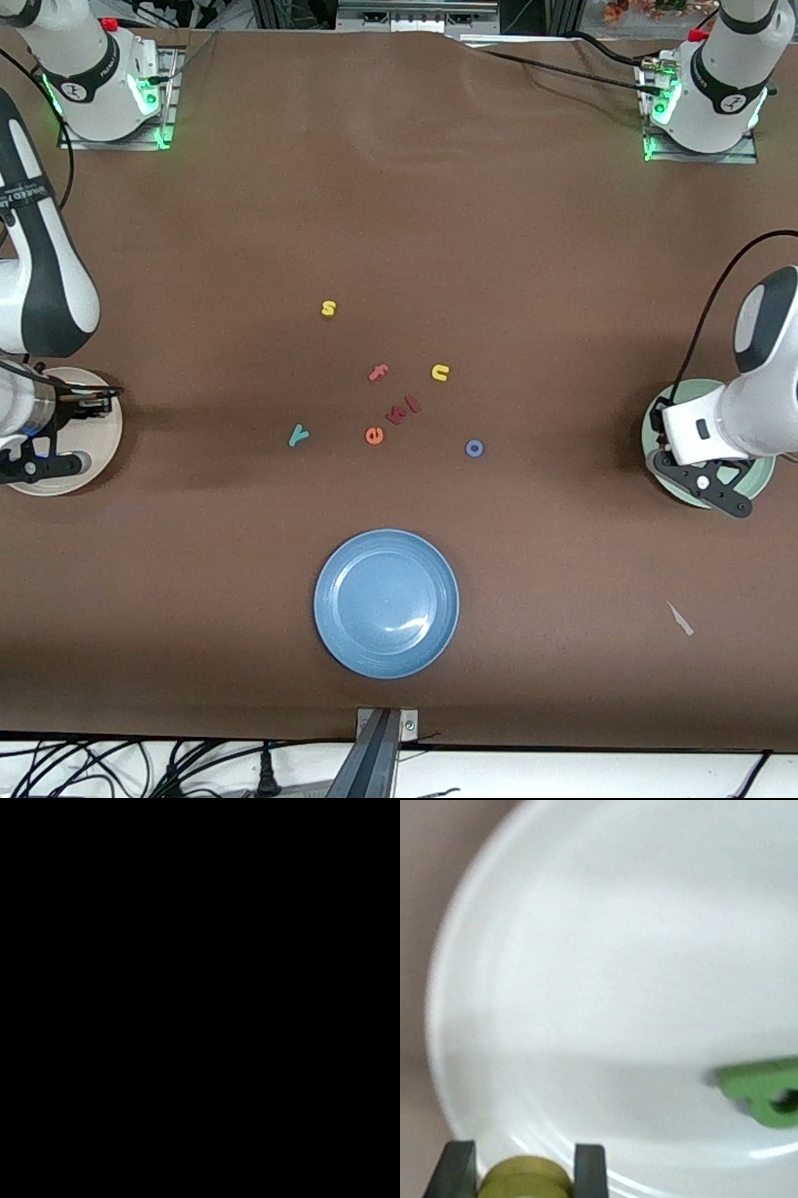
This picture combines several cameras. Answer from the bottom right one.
the spot at pixel 577,847 distance to camera: 18 cm
camera-to-spot at pixel 629,891 distance: 19 cm
estimated 3D distance, the spot at pixel 768,1077 to the spot at pixel 629,891: 8 cm
